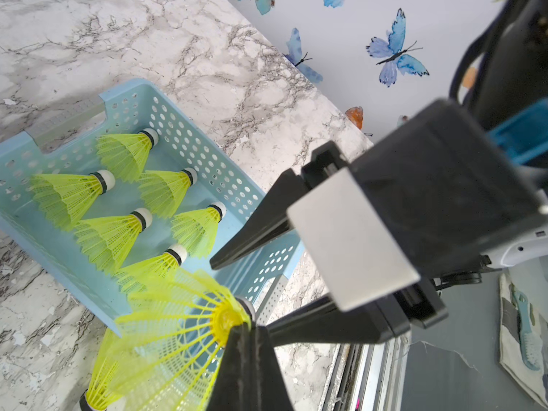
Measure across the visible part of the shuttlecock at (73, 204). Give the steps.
Physical size ≈ 4.9 cm
Edge pixels: (72, 175), (75, 222)
Size in pixels = √((75 − 72)² + (222 − 175)²) = 47 px
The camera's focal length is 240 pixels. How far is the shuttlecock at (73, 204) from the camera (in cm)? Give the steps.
Depth = focal length × physical size ÷ size in pixels = 240 × 4.9 ÷ 47 = 25.0 cm
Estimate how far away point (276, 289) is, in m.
0.284
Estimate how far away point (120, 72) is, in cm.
40.2
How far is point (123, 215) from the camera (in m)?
0.319
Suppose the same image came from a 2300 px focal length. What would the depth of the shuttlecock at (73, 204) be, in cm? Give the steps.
Depth = focal length × physical size ÷ size in pixels = 2300 × 4.9 ÷ 47 = 239.8 cm
